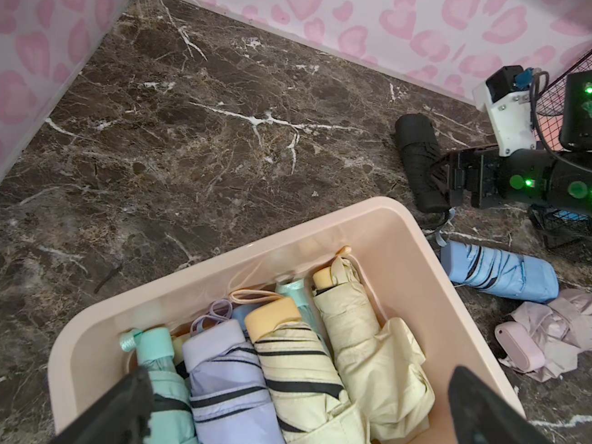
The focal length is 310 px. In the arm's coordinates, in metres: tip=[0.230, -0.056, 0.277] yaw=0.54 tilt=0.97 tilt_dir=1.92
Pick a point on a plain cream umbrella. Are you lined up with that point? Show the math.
Plain cream umbrella: pixel (323, 422)
Going straight down, the gripper lands at: (239, 379)
Gap right in the image: about 0.065 m
Gap up in the image: about -0.028 m
Image right, in the arm's axes = (cos(yaw), sin(yaw)) = (cos(0.54), sin(0.54)) = (0.858, 0.514)
Image up, in the arm's axes = (-sin(yaw), cos(yaw)) = (-0.514, 0.858)
Move = gap right * image right + gap up * image up = 0.065 * (0.858, 0.514) + (-0.028) * (-0.514, 0.858) = (0.070, 0.009) m
Goal = tip + move = (0.230, -0.056) + (0.070, 0.009) = (0.300, -0.047) m
Length of the move = sqrt(0.070^2 + 0.009^2) = 0.071 m
Lined up (within 0.02 m)? 0.071 >= 0.02, so no
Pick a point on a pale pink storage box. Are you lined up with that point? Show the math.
Pale pink storage box: pixel (407, 284)
Going straight down, the gripper lands at: (239, 379)
Gap right in the image: about 0.155 m
Gap up in the image: about 0.076 m
Image right, in the arm's axes = (cos(yaw), sin(yaw)) = (cos(0.54), sin(0.54)) = (0.858, 0.514)
Image up, in the arm's axes = (-sin(yaw), cos(yaw)) = (-0.514, 0.858)
Move = gap right * image right + gap up * image up = 0.155 * (0.858, 0.514) + 0.076 * (-0.514, 0.858) = (0.094, 0.145) m
Goal = tip + move = (0.230, -0.056) + (0.094, 0.145) = (0.324, 0.089) m
Length of the move = sqrt(0.094^2 + 0.145^2) = 0.173 m
Lined up (within 0.02 m)? 0.173 >= 0.02, so no
